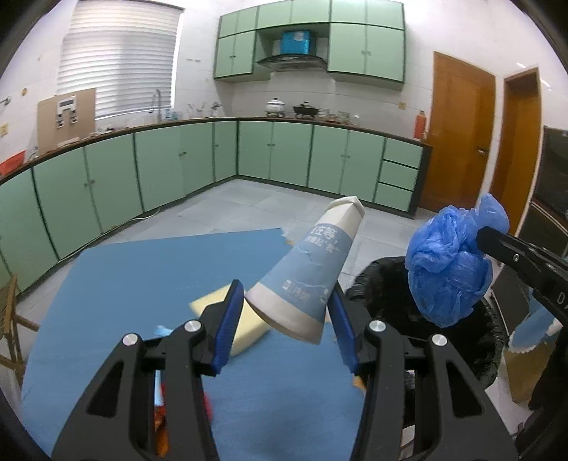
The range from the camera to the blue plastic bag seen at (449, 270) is 118 millimetres.
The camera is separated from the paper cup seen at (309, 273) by 100 millimetres.
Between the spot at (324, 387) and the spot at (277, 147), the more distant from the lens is the spot at (277, 147).
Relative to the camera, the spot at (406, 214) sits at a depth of 1963 millimetres.
